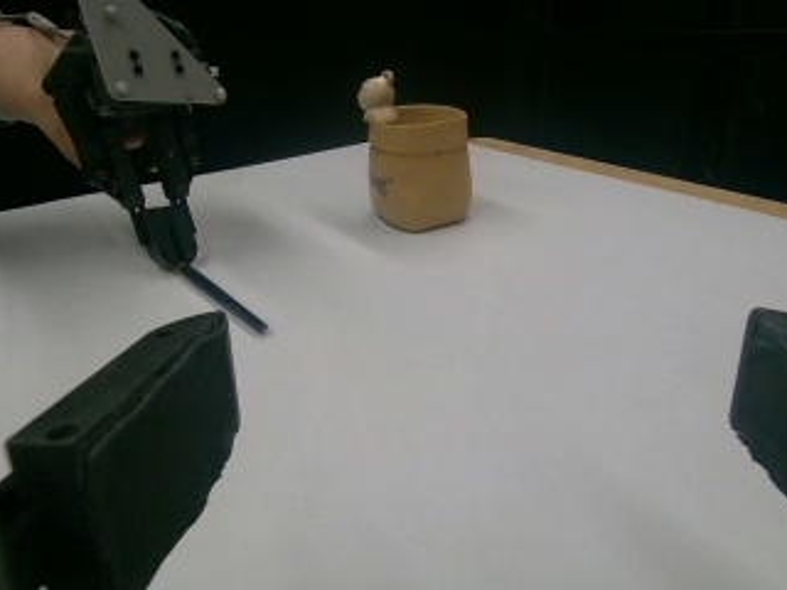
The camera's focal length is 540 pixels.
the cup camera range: 36.0 centimetres.
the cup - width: 7.1 centimetres.
